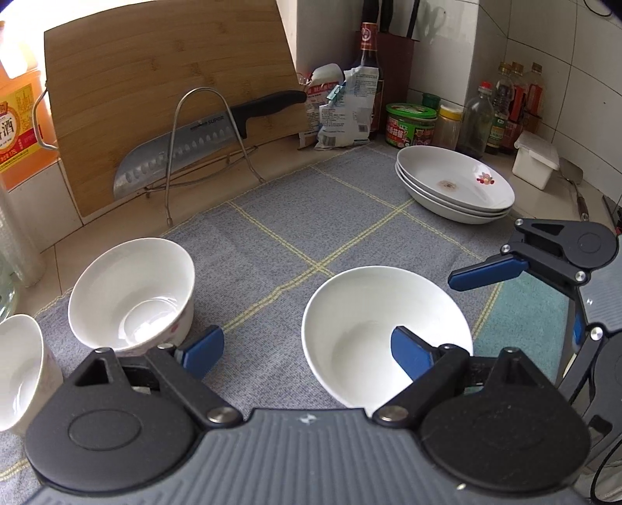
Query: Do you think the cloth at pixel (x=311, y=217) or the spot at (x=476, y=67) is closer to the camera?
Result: The cloth at pixel (x=311, y=217).
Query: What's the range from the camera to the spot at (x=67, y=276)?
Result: Around 0.255 m.
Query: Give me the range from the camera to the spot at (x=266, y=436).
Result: Around 0.050 m.
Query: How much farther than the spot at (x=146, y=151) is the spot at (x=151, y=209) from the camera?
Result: Around 0.078 m.
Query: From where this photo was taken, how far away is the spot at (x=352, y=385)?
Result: Around 0.166 m.
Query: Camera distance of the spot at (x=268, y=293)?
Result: Around 0.252 m.
